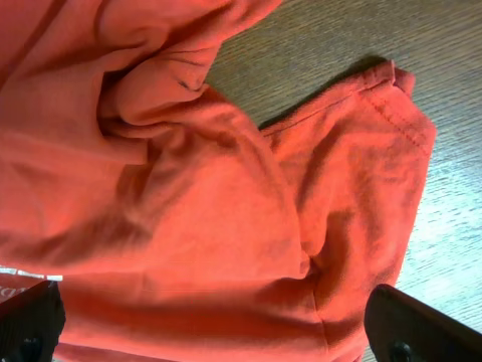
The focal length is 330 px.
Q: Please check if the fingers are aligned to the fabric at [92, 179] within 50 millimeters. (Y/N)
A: N
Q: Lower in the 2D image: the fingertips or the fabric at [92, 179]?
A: the fingertips
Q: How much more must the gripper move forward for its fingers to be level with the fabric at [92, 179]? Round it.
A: 11 centimeters
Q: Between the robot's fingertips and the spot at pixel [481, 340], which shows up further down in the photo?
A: the spot at pixel [481, 340]
